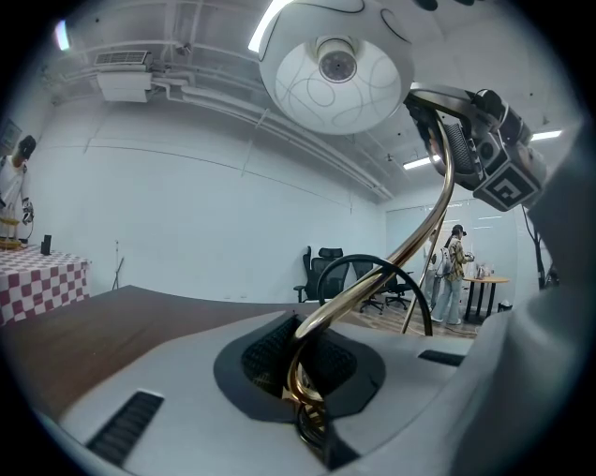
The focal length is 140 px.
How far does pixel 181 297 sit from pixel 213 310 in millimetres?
213

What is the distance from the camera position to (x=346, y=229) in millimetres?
2968

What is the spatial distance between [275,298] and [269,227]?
3.572 feet

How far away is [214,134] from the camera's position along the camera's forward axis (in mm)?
1597

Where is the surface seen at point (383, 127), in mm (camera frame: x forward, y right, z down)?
(2224, 1777, -2285)

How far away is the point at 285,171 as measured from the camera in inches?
87.18

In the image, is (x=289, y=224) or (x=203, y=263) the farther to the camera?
(x=289, y=224)

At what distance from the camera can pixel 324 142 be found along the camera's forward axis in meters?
1.914

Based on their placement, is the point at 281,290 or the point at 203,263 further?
the point at 281,290

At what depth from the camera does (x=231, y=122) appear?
1.727 meters

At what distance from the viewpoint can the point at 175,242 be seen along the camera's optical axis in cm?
138.4

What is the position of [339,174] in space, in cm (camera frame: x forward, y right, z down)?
(295.7, 93.8, -142.5)

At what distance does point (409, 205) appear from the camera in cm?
303.9

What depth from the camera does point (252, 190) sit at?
191.8 cm

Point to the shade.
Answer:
(335, 78)

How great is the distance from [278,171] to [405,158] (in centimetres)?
321.4

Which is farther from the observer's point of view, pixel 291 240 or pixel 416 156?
pixel 416 156

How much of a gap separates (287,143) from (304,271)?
2.271m
